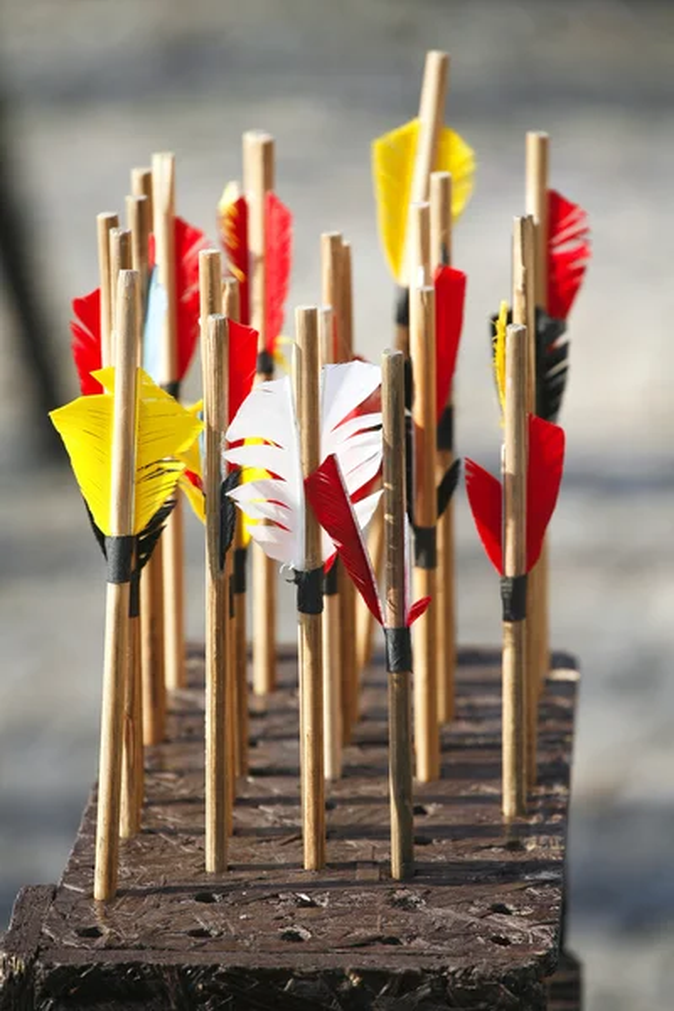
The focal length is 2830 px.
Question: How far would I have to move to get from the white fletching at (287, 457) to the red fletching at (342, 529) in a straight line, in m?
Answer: 0.04 m

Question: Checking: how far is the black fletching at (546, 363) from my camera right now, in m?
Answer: 1.53 m

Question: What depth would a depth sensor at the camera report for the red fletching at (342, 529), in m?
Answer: 1.37 m

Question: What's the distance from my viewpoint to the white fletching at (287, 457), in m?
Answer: 1.38 m

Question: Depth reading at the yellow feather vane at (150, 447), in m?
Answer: 1.37 m

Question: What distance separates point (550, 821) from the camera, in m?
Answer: 1.47 m

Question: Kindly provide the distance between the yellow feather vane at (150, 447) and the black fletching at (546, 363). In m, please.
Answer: 0.27 m

